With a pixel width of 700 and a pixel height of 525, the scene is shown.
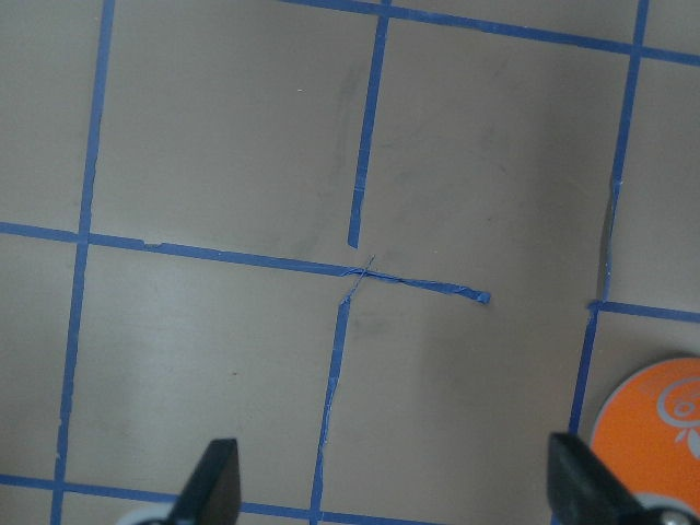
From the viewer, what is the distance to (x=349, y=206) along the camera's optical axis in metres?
0.467

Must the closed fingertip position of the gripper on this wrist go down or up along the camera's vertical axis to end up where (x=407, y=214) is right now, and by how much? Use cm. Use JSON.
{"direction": "up", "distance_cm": 10.3}

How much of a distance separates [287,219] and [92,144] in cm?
18.6

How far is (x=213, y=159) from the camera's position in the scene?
0.460 m

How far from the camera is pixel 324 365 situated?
0.478 meters

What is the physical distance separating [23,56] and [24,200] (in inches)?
5.01

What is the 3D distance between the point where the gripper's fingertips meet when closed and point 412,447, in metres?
0.351

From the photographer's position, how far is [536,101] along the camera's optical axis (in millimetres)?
466

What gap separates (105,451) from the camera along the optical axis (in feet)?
1.564

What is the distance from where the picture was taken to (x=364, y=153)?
46.4 cm

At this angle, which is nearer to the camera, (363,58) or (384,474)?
(363,58)

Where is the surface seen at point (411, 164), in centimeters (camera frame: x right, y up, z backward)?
(5.5, 9.2, -46.6)

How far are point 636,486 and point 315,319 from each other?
341 mm

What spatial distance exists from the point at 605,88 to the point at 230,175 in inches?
13.92

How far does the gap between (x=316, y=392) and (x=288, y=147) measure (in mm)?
229

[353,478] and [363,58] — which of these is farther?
[353,478]

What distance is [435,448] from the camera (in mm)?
488

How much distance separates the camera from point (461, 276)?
47.6 cm

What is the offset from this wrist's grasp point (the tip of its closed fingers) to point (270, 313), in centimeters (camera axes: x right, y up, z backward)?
(-8.7, 1.2, -31.2)

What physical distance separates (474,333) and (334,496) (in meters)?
0.206

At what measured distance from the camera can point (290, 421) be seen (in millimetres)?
481

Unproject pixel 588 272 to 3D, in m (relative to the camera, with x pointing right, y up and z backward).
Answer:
(0.224, -0.008, -0.480)

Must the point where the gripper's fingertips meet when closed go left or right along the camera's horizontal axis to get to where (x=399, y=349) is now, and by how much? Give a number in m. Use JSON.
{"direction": "right", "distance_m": 0.033}

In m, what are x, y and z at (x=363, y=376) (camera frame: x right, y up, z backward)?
(0.012, -0.106, -0.480)
